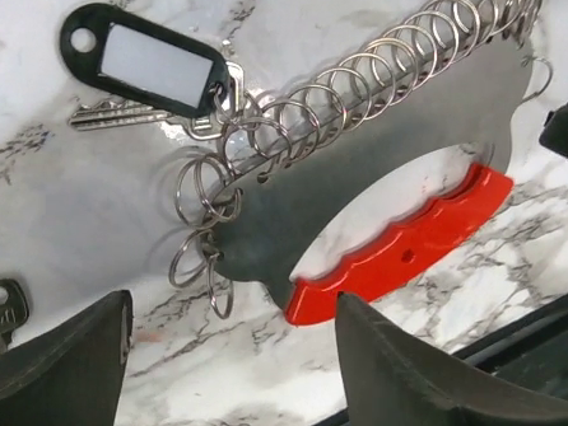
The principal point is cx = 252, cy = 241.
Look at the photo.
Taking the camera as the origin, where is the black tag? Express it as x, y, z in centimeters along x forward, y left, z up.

(13.7, 3.7, 5.2)

